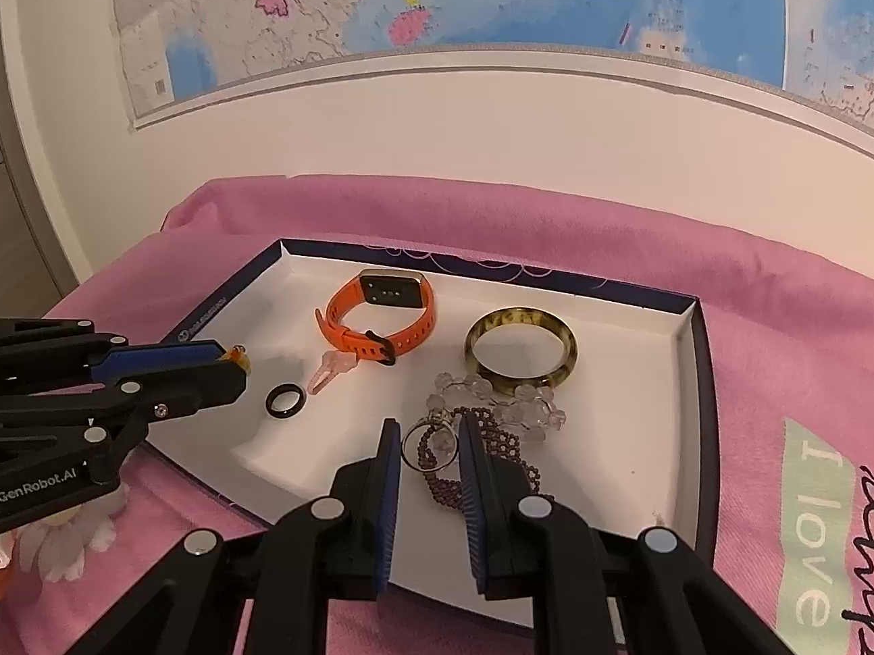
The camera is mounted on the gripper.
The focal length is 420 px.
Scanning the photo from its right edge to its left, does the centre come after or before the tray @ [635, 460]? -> after
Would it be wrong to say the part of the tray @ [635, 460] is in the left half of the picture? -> yes
